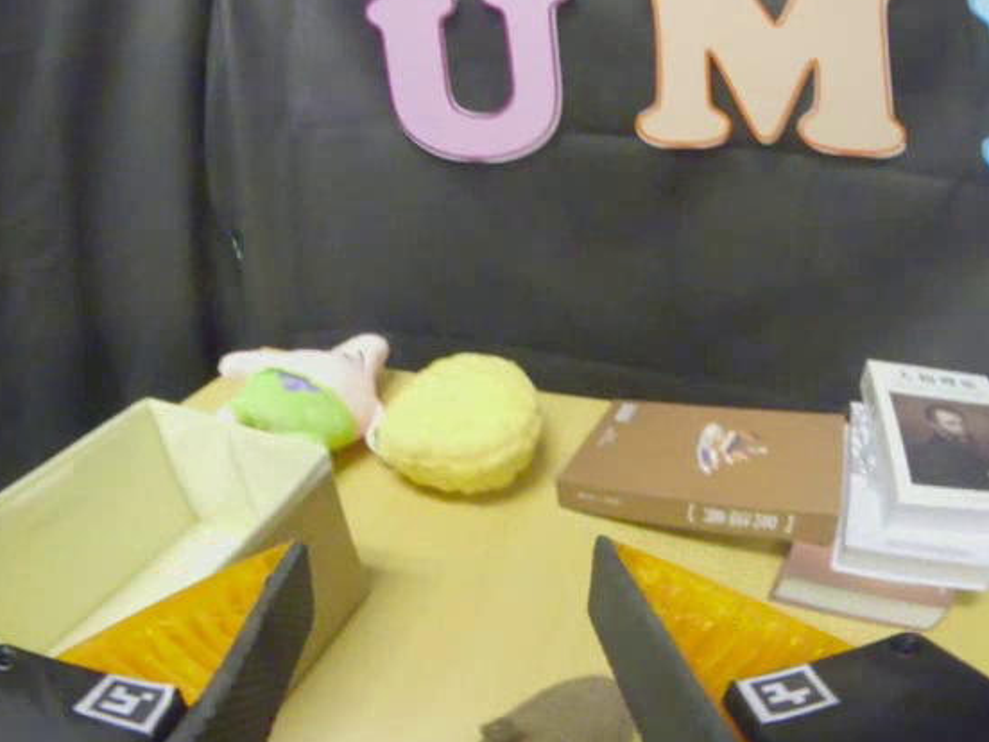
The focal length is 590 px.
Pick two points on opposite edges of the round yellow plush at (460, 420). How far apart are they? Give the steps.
Real size ≈ 14.2 cm
Edge pixels: (403, 390), (532, 458)
Size in pixels = √((532 - 403)² + (458 - 390)²) = 146 px
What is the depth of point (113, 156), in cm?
82.2
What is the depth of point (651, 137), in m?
0.693
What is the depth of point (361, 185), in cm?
91.3
